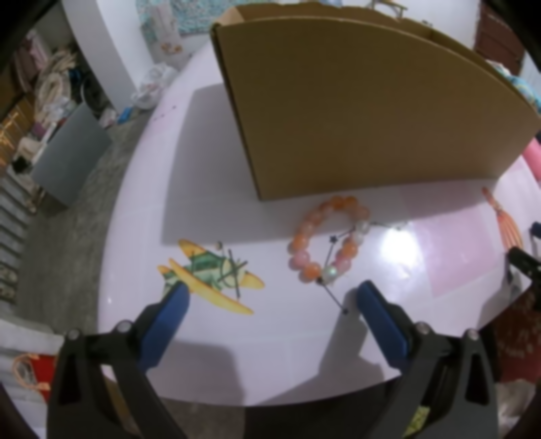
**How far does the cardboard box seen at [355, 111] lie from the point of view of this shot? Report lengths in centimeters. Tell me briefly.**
Maybe 7.6cm.

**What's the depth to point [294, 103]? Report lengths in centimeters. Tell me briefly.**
Somewhere near 7.2cm.

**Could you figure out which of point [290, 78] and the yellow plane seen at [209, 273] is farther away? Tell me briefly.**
The farther one is the yellow plane seen at [209, 273].

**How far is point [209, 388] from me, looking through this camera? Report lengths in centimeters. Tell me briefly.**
9.4cm.

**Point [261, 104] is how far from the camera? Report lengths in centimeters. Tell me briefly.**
It's roughly 7.2cm from the lens.

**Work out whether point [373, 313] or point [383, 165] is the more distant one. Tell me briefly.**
Point [383, 165] sits farther back.

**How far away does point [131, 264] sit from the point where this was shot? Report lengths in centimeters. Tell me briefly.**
Roughly 13.3cm from the viewpoint.

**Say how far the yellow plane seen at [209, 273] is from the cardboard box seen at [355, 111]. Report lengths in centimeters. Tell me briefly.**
Roughly 12.0cm in a straight line.

